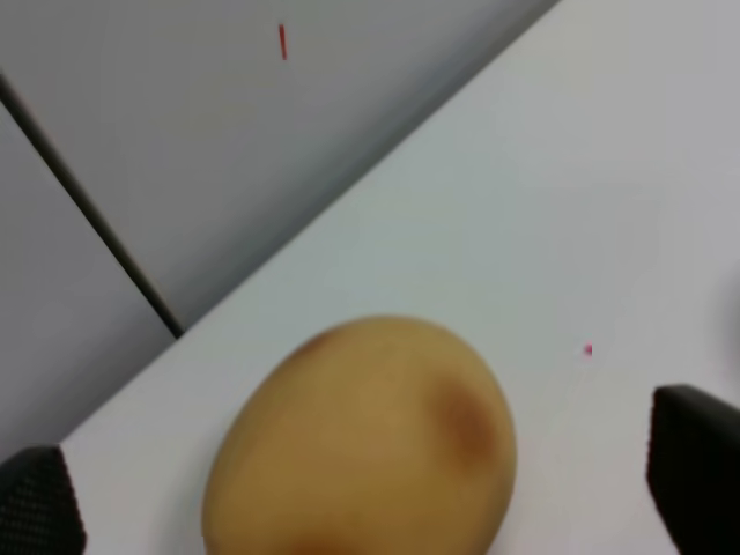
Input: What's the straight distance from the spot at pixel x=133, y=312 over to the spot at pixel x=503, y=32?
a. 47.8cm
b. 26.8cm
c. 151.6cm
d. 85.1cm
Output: b
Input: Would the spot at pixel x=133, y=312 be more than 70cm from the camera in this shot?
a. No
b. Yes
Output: a
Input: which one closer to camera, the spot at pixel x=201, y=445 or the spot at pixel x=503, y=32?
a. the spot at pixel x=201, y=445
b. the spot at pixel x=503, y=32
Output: a
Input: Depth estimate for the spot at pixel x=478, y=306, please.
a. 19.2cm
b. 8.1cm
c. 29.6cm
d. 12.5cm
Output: c
